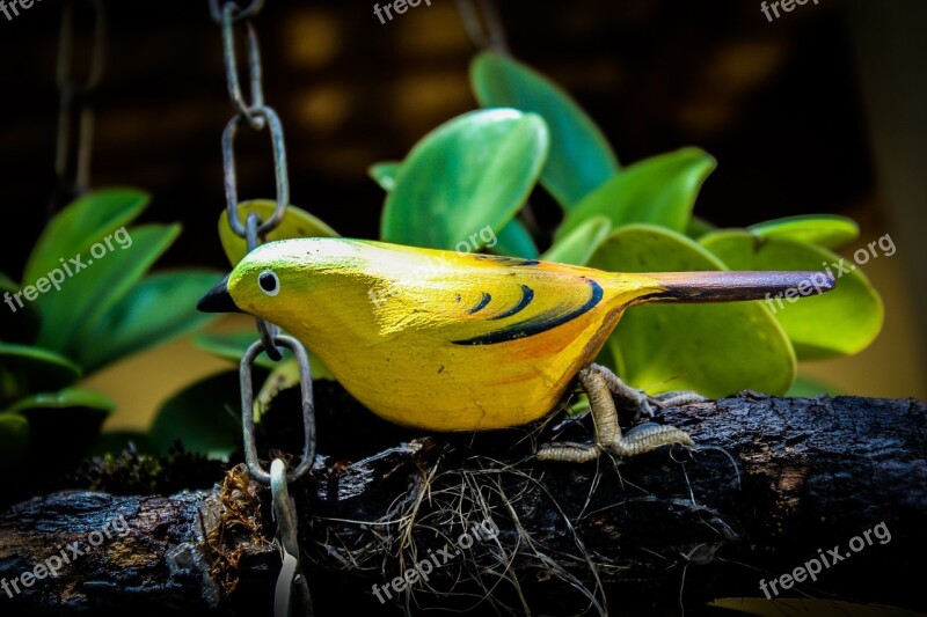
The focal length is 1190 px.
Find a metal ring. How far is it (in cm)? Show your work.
Pixel: (249, 410)
Endpoints: (275, 337), (286, 480)
Span in the image = sqrt((286 - 275)**2 + (480 - 337)**2) = 143 px
Physical span ~ 3.5 cm
Distance = focal length * physical span / span in the image = 1190 * 3.5 / 143 = 29.1 cm
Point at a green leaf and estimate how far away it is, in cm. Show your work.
Pixel: (692, 329)
Endpoints: (599, 248), (782, 391)
Span in the image = sqrt((782 - 599)**2 + (391 - 248)**2) = 232 px
Physical span ~ 6.5 cm
Distance = focal length * physical span / span in the image = 1190 * 6.5 / 232 = 33.3 cm
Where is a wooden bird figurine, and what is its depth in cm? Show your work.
Pixel: (472, 330)
Endpoints: (203, 302), (829, 288)
Span in the image = sqrt((829 - 203)**2 + (302 - 288)**2) = 626 px
Physical span ~ 14.8 cm
Distance = focal length * physical span / span in the image = 1190 * 14.8 / 626 = 28.1 cm
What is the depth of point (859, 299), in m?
0.362
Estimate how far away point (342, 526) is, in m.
0.288
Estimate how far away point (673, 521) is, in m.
0.278
